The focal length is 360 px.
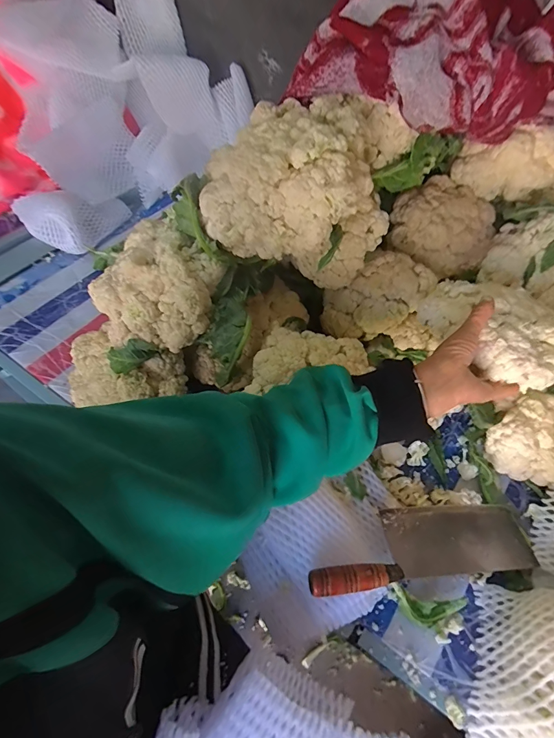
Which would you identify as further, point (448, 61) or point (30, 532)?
point (448, 61)

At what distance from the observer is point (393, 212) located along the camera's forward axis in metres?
0.609

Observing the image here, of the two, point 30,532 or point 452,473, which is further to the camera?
point 452,473

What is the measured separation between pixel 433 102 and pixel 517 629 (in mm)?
580

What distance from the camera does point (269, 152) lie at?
0.408 metres

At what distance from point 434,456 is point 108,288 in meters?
0.518

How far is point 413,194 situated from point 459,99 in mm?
177

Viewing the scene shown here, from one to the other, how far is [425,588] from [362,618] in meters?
0.092

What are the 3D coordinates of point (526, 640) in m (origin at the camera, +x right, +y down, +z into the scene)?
(0.259, 0.282, 0.366)

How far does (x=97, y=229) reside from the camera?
836 mm

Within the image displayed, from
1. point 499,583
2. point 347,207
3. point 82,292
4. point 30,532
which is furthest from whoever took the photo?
point 82,292

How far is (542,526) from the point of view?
46.7cm

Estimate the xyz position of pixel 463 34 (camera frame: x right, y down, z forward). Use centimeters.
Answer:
(20.9, -37.3, 42.4)

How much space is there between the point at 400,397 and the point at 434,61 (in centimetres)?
36.0

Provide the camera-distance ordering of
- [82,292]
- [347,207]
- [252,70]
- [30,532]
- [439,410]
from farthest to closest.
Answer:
[252,70], [82,292], [347,207], [439,410], [30,532]

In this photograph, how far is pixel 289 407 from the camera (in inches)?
12.58

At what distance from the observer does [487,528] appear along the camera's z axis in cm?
46.4

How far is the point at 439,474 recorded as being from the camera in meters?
0.538

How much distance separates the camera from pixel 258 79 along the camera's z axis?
34.32 inches

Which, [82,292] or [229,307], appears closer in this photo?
[229,307]

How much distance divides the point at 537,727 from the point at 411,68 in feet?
2.144

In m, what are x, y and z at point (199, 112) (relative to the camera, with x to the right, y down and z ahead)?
(-0.185, -0.606, 0.891)

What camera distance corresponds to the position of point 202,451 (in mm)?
258
